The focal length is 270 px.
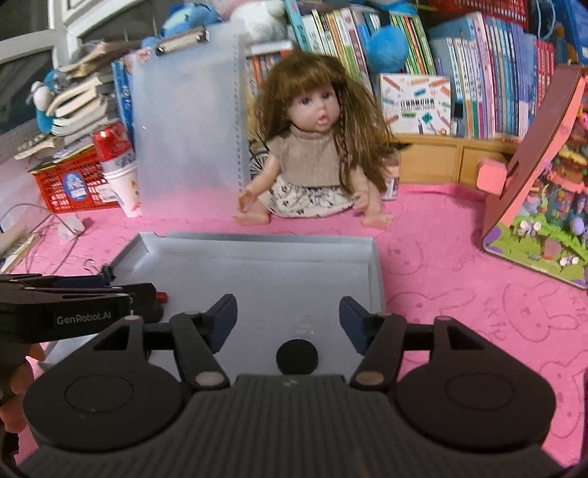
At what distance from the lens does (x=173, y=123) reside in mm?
397

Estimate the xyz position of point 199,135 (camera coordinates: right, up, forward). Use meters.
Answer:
(-0.143, 0.154, 0.393)

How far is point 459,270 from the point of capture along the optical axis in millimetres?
263

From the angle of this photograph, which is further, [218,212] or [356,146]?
[218,212]

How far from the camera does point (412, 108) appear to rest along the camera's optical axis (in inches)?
14.46

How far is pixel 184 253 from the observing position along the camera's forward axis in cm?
32.7

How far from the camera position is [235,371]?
199 mm

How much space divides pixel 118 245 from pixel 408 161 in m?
0.487

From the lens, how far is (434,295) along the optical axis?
0.795 ft

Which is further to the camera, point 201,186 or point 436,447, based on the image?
point 201,186

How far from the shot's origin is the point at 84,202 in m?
0.533

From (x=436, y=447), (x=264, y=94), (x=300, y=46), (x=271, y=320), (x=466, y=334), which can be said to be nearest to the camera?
(x=436, y=447)

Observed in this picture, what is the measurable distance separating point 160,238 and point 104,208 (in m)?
0.325

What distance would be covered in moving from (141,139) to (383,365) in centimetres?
50.2

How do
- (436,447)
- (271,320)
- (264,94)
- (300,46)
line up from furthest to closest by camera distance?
(300,46) > (264,94) > (271,320) > (436,447)

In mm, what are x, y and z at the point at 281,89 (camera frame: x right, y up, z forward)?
(-11, 173, 296)

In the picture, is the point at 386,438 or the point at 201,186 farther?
the point at 201,186

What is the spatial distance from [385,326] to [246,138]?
352 mm

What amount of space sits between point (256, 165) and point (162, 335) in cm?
34.9

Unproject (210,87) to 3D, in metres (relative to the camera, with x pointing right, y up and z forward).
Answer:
(-0.124, 0.225, 0.366)

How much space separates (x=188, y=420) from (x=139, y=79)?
52.5cm

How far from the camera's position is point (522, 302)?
0.206 metres

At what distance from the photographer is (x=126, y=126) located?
407mm
